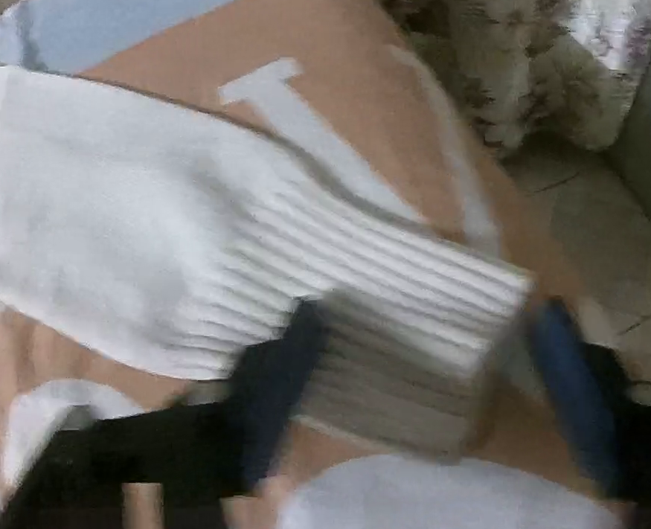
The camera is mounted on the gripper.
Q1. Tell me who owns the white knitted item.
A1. Can't tell from the photo.

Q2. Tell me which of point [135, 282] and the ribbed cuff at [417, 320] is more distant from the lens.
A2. point [135, 282]

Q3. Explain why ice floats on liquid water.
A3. Ice is less dense than liquid water because water expands as it freezes.

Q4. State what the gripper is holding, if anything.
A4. Nothing clearly gripped; its jaws are open around ribbed white fabric.

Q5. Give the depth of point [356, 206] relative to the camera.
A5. about 0.141 m

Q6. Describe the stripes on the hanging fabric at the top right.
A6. That fabric has a floral pattern, not stripes.

